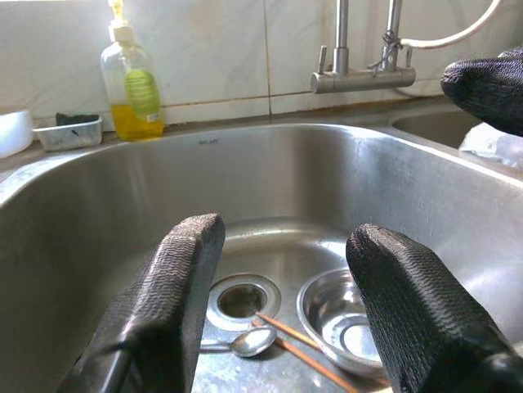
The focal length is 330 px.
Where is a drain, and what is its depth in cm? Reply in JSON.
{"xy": [242, 295], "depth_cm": 47.3}
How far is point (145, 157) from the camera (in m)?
0.47
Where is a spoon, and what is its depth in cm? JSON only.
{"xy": [253, 341], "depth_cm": 38.6}
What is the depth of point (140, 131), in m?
0.47
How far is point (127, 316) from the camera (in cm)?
5.9
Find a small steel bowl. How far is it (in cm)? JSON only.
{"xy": [331, 310], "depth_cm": 39.5}
